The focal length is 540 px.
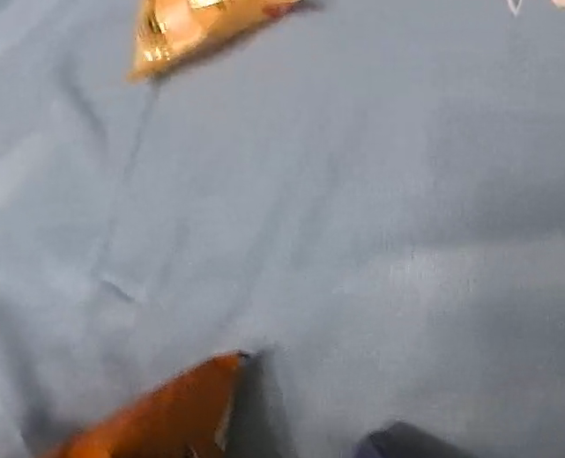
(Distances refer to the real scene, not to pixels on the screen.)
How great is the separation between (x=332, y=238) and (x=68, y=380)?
0.098 m

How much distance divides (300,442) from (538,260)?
7.1 cm

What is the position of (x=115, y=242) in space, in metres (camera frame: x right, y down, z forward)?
(-0.060, 0.005, 0.189)

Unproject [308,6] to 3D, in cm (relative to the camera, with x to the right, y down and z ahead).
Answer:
(1.4, -9.1, 21.1)

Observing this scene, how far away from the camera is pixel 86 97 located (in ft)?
0.837

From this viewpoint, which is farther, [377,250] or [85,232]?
[85,232]

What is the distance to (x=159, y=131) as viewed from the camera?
0.694ft

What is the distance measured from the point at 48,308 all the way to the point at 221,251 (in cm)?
7.6

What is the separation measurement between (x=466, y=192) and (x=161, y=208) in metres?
0.103

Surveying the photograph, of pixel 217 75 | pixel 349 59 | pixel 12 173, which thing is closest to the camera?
pixel 349 59

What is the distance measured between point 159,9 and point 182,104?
0.045m

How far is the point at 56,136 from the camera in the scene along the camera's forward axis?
249 millimetres

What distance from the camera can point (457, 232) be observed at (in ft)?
0.434

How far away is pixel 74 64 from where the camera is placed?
0.925 ft

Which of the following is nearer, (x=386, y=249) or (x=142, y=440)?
(x=142, y=440)

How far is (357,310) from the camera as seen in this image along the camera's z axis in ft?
0.439

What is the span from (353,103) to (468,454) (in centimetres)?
11.1

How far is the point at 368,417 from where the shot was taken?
0.118 meters

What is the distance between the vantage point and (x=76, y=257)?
195mm

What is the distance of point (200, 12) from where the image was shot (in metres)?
0.205

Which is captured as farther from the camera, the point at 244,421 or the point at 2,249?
the point at 2,249

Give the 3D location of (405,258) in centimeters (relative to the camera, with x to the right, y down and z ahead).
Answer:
(3.1, 0.7, 13.5)

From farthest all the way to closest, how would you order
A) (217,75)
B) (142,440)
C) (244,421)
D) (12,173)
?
(12,173), (217,75), (244,421), (142,440)
